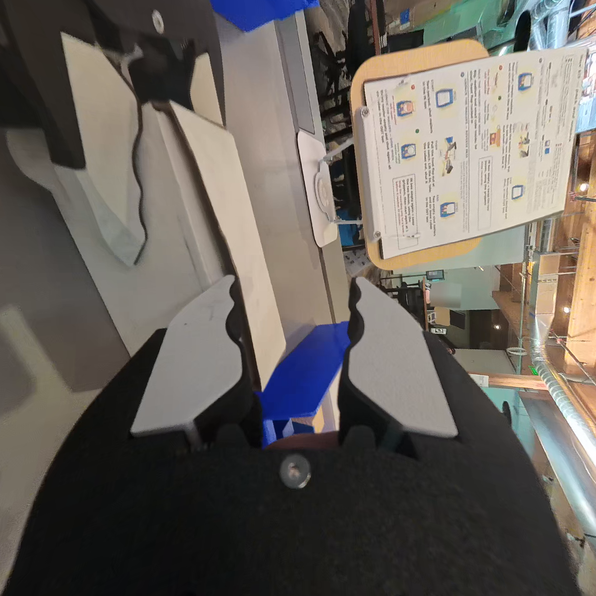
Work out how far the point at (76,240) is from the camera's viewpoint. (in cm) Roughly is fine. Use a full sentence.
From the lens, the point at (76,240) is about 16 centimetres away.

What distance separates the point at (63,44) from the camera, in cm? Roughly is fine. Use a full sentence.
The z-distance from the camera to the point at (63,44) is 8 centimetres.

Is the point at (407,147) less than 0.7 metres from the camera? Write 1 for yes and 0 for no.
1

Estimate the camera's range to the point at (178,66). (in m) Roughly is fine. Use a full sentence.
Seen from the camera, the point at (178,66) lies at a depth of 0.13 metres.

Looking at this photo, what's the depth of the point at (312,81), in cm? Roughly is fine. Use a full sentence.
The point at (312,81) appears at a camera distance of 56 centimetres.

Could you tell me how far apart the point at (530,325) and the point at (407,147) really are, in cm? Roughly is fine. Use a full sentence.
The point at (530,325) and the point at (407,147) sit about 640 centimetres from each other.

